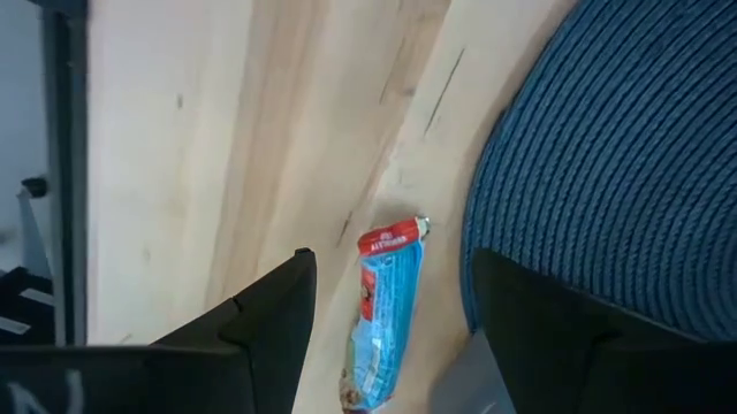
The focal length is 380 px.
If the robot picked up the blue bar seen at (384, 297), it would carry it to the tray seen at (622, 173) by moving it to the right in the frame.
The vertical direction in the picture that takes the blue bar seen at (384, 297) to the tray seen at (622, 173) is up.
